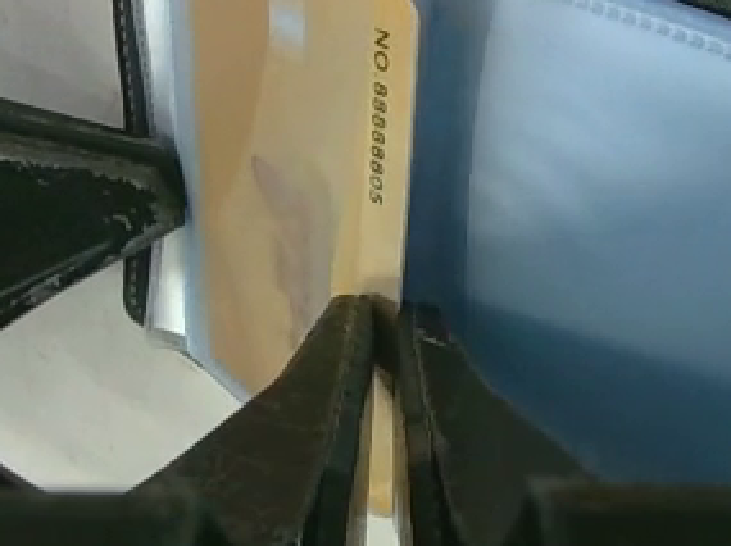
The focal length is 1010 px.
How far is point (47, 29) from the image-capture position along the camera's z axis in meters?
0.22

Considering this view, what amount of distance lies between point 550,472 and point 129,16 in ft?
0.41

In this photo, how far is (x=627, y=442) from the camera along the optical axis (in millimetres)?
124

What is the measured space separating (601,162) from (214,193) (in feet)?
0.25

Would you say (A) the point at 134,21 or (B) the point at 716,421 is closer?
(B) the point at 716,421

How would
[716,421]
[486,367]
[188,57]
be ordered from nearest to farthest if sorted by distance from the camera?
1. [716,421]
2. [486,367]
3. [188,57]

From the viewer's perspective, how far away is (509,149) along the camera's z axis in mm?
123

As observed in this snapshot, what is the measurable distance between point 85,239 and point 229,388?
3.7 centimetres

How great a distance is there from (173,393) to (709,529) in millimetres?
199

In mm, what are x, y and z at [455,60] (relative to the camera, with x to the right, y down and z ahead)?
(11, -27, 125)

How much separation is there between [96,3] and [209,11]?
0.180ft

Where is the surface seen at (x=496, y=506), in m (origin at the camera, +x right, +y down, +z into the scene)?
(0.010, 0.017, 0.076)

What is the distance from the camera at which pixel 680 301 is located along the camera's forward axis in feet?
0.37

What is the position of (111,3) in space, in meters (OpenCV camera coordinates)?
(-0.050, -0.053, 0.196)

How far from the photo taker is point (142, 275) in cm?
20.9

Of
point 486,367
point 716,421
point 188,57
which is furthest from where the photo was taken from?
point 188,57

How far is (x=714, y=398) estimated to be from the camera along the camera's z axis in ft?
0.37

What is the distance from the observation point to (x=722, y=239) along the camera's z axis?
106 millimetres

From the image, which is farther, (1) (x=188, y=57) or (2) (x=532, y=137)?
(1) (x=188, y=57)

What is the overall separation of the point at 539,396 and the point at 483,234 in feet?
0.07

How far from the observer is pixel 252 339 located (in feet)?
0.58

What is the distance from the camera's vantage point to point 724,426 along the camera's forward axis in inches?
4.44

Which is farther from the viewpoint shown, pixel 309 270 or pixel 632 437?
pixel 309 270
